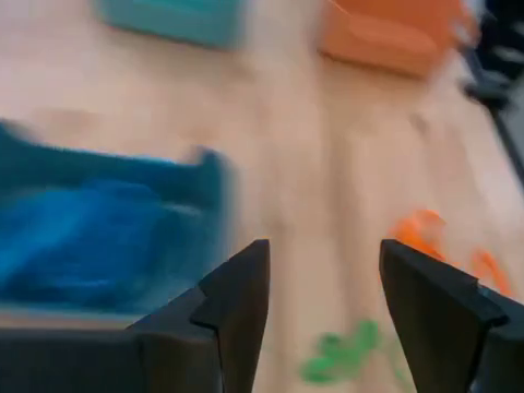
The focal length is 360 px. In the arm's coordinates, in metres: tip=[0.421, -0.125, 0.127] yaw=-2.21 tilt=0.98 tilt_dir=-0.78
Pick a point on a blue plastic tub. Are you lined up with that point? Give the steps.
Blue plastic tub: at (14, 168)
Going straight down, the gripper lands at: (268, 353)
Gap right in the picture ≈ -0.165 m
Gap up in the picture ≈ 0.093 m
Picture right, in the arm's axes = (cos(yaw), sin(yaw)) = (cos(-2.21), sin(-2.21)) = (-0.597, -0.803)
Picture up, in the arm's axes = (-sin(yaw), cos(yaw)) = (0.803, -0.597)
Move = gap right × picture right + gap up × picture up = -0.165 × (-0.597, -0.803) + 0.093 × (0.803, -0.597) = (0.173, 0.077) m
Goal = tip + move = (0.421, -0.125) + (0.173, 0.077) = (0.594, -0.048) m
Distance to move = √(0.173² + 0.077²) = 0.189 m
Lined up (within 0.02 m)? 0.189 ≥ 0.02, so no
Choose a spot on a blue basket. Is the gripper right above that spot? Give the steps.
Blue basket: at (201, 22)
Going straight down, the gripper lands at: (268, 353)
Gap right in the picture ≈ -0.079 m
Gap up in the picture ≈ 0.270 m
Picture right, in the arm's axes = (cos(yaw), sin(yaw)) = (cos(-2.21), sin(-2.21)) = (-0.597, -0.803)
Picture up, in the arm's axes = (-sin(yaw), cos(yaw)) = (0.803, -0.597)
Move = gap right × picture right + gap up × picture up = -0.079 × (-0.597, -0.803) + 0.270 × (0.803, -0.597) = (0.264, -0.098) m
Goal = tip + move = (0.421, -0.125) + (0.264, -0.098) = (0.685, -0.223) m
Distance to move = √(0.264² + (-0.098)²) = 0.282 m
Lined up (within 0.02 m)? 0.282 ≥ 0.02, so no
